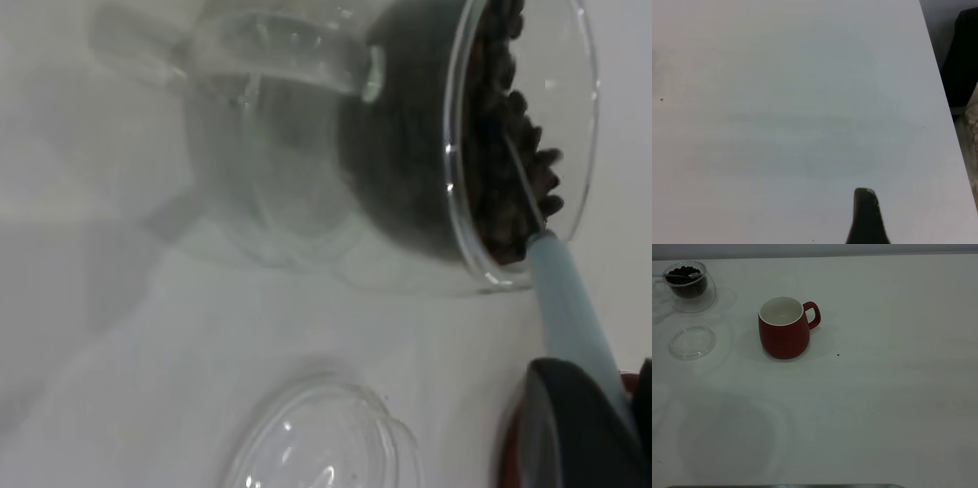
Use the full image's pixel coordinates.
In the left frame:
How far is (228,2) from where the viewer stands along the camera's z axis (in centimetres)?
21.4

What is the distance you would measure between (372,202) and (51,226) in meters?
0.09

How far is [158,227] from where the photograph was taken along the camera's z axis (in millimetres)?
200

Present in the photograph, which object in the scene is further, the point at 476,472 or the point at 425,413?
the point at 476,472

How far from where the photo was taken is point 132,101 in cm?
19.1

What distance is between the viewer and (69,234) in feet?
0.59

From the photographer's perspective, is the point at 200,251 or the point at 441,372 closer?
the point at 200,251

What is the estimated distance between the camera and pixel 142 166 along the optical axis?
0.19 metres

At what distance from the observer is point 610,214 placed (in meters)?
0.47

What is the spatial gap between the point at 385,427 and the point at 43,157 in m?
0.18

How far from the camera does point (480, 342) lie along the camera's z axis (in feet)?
1.14

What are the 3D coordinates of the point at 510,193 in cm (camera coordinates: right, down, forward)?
(4.8, -1.3, 18.7)

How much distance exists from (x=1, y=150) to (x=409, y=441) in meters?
0.21

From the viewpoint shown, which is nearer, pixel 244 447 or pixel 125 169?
pixel 125 169

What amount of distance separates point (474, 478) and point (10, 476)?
0.787 ft

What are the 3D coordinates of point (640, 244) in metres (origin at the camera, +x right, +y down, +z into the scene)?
(0.224, 0.000, 0.515)

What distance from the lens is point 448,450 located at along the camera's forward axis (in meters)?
0.33
